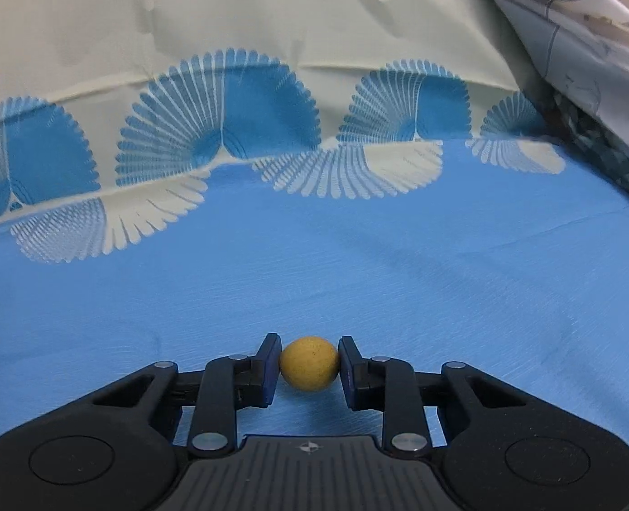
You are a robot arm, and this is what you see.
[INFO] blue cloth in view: Yes.
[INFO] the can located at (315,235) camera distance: Can not found.
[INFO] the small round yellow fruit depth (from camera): 12.6 centimetres.
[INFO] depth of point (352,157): 40.2 centimetres.
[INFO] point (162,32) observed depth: 31.5 centimetres.
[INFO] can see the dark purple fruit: No.
